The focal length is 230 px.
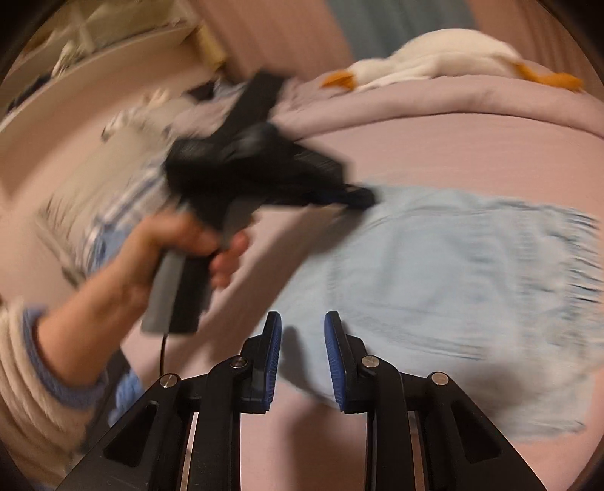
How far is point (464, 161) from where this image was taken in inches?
8.81

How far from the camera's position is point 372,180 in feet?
0.902

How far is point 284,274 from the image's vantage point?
0.707 ft

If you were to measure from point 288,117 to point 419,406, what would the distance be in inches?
26.30

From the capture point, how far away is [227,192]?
0.143 metres

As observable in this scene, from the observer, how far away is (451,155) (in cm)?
24.4

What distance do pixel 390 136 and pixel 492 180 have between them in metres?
0.230

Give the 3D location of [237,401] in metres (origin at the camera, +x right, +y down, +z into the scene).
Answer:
(-0.020, 0.044, 0.060)

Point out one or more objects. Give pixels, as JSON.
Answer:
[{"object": "pants", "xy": [453, 287]}]

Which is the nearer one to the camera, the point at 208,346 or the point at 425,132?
the point at 208,346

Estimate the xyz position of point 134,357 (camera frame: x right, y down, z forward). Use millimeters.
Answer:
(-230, 137, 241)

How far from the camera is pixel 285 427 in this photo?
0.118 metres

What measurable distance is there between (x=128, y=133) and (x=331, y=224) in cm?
123.0

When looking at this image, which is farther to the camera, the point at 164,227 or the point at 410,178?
the point at 410,178

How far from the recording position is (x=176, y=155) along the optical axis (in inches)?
4.90

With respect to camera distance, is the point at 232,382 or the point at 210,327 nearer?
the point at 232,382

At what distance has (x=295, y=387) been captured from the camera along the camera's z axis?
134 mm

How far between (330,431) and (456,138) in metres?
0.401
